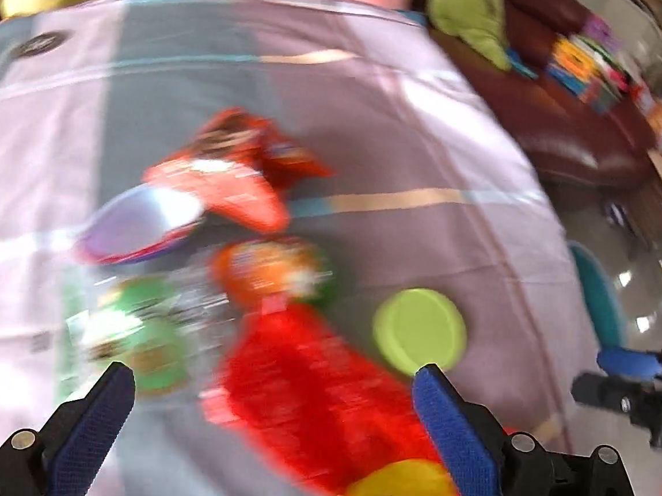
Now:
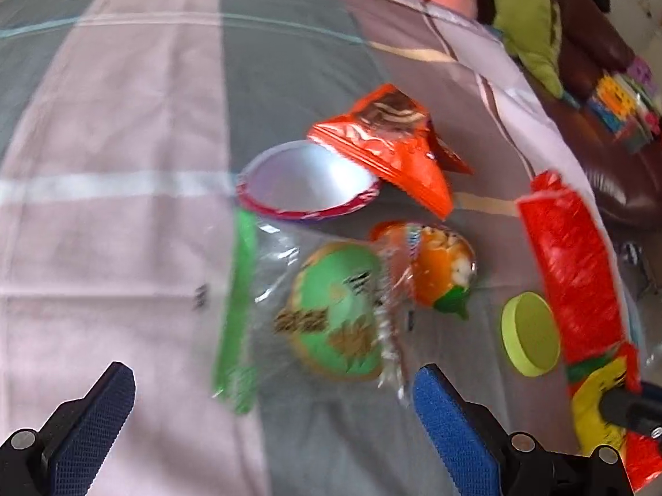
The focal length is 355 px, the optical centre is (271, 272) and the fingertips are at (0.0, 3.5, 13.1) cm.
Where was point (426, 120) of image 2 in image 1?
[260, 137]
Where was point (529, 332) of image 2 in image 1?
[411, 329]
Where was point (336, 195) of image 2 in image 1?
[159, 233]
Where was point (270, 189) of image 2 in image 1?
[106, 237]
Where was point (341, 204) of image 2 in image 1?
[160, 240]
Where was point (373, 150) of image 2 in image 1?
[198, 181]
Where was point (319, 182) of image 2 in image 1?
[147, 223]
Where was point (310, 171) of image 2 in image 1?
[143, 213]
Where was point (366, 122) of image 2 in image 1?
[195, 154]
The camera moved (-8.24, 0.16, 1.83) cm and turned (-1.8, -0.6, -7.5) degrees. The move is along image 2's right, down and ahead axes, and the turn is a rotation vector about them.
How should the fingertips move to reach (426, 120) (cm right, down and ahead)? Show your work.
Match in image 1: (260, 137)
Lens distortion: too large to triangulate
Depth by eye ≈ 16.8 cm
Right of the camera ≈ 8.5 cm
Down from the camera ≈ -8.3 cm
From the fingertips = (right, down, depth) - fingertips = (8.5, -8.3, 16.8) - (0.0, 3.5, 13.1) = (8.5, -11.8, 3.7) cm
Would the fingertips close on that exact spot? no
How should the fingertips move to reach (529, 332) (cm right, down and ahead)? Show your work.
Match in image 1: (411, 329)
Lens distortion: too large to triangulate
Depth by eye ≈ 17.6 cm
Right of the camera ≈ 16.1 cm
Down from the camera ≈ 3.8 cm
From the fingertips = (right, down, depth) - fingertips = (16.1, 3.8, 17.6) - (0.0, 3.5, 13.1) = (16.1, 0.3, 4.5) cm
Would the fingertips close on that exact spot? no
